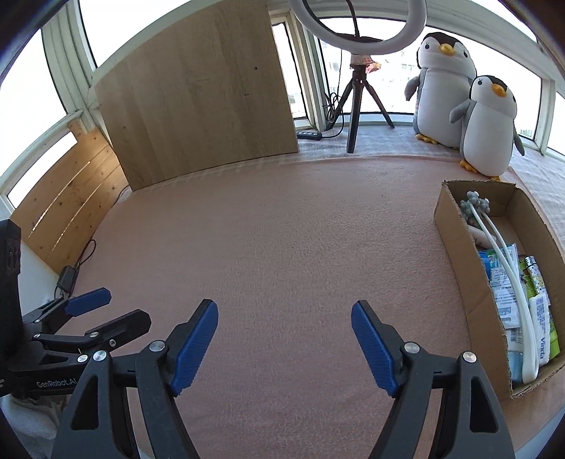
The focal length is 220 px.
**What is the direct line distance between the cardboard box seen at (x=458, y=247) and pixel (x=285, y=416), in m? Round it. Just the number.**
0.25

**Which is nearer to the camera, would you say: pixel (x=285, y=416) or the cardboard box seen at (x=458, y=247)?**
pixel (x=285, y=416)

**Determine whether pixel (x=203, y=183) or pixel (x=271, y=62) is closer to the camera.**
pixel (x=271, y=62)

**Order pixel (x=120, y=322) and pixel (x=343, y=232) by distance to the camera: which is closest?**
pixel (x=120, y=322)

